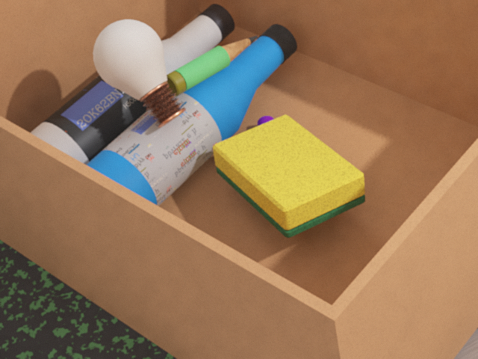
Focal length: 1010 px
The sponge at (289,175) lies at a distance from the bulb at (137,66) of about thirteen centimetres.
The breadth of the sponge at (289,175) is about seven centimetres.
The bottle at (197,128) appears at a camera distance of seventy-seven centimetres.
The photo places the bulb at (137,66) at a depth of seventy-three centimetres.
